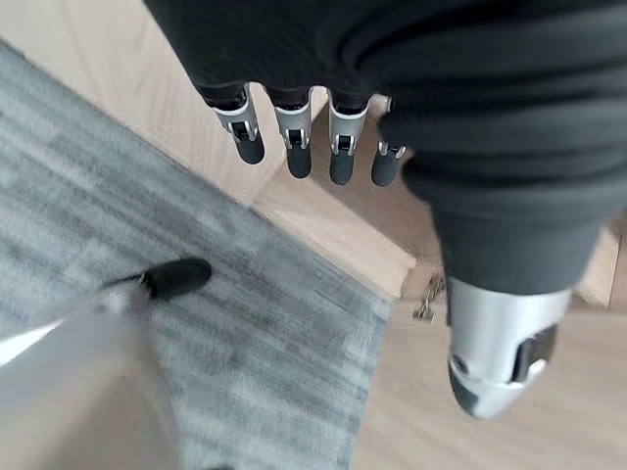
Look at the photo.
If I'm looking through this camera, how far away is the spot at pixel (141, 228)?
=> 55.0 centimetres
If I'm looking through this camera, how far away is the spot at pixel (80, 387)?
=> 18.8 centimetres
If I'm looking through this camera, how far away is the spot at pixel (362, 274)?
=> 67.1 centimetres
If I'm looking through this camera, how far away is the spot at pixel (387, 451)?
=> 56.2 centimetres
